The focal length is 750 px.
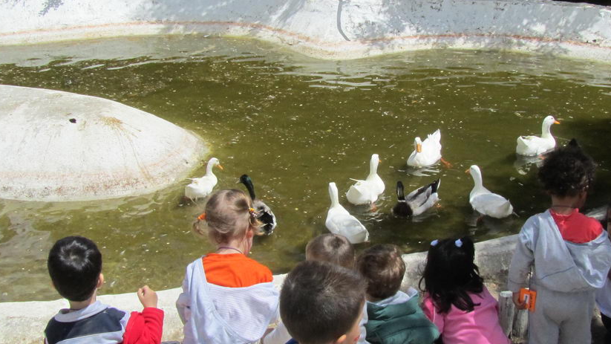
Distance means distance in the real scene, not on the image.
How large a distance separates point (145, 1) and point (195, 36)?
1.67 m

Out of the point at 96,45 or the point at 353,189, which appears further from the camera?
the point at 96,45

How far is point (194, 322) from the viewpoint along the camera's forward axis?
3.41 metres

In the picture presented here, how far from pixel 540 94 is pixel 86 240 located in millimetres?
8543

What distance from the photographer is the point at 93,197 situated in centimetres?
749

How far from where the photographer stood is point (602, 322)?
4481mm

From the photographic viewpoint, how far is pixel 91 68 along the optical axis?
12.5 m

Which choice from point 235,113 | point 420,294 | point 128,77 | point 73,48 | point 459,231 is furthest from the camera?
point 73,48

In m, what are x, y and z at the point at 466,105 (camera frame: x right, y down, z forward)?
(2.16, -0.90, 10.12)

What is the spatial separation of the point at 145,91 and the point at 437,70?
4.55m

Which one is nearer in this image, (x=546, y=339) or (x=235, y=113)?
(x=546, y=339)

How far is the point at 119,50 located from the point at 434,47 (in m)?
5.82

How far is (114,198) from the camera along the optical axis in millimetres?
7504

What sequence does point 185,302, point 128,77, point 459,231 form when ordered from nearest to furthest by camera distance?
point 185,302, point 459,231, point 128,77

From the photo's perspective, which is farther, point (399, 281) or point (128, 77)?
point (128, 77)

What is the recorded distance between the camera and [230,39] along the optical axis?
14.8m

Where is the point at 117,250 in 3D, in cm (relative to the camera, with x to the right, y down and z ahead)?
(-162, 67, 643)

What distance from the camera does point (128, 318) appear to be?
3.46 meters

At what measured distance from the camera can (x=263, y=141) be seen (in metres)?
8.94

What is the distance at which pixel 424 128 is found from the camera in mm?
9237

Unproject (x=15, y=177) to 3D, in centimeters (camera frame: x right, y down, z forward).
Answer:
(-294, 5, 758)

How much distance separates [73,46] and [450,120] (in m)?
8.27

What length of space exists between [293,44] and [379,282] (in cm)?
1065
